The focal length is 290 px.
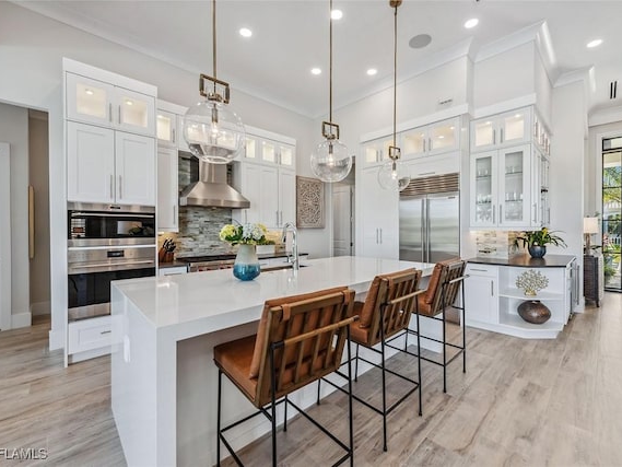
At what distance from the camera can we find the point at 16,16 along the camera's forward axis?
10.6 ft

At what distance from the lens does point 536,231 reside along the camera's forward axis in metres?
4.13

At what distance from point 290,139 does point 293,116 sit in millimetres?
915

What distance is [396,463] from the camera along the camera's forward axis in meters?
1.66

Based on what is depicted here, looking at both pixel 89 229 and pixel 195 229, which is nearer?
pixel 89 229

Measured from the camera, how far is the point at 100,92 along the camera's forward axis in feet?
10.6

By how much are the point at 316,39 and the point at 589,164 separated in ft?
20.5

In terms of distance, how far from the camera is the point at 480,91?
13.4ft

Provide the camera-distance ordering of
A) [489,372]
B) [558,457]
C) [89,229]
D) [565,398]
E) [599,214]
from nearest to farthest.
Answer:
[558,457] → [565,398] → [489,372] → [89,229] → [599,214]

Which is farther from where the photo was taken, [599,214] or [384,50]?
[599,214]

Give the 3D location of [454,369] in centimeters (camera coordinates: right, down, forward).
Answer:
(135, 128, 273)

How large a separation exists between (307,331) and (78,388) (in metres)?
2.44

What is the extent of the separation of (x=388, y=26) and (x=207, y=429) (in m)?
4.39

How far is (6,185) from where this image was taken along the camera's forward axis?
392cm

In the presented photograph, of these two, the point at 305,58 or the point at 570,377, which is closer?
the point at 570,377

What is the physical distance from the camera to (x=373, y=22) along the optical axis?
351 cm

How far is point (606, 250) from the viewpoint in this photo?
586 centimetres

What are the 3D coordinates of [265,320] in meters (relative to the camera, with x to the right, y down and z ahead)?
(-0.18, 0.35, 1.18)

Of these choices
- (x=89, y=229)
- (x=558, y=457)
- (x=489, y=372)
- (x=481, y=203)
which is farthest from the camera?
(x=481, y=203)

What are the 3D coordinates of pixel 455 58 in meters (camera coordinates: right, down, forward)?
(2.03, -2.46, 4.06)

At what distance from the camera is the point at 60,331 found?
3.31m

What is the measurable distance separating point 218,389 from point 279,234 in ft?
13.0

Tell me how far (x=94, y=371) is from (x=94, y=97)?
277cm
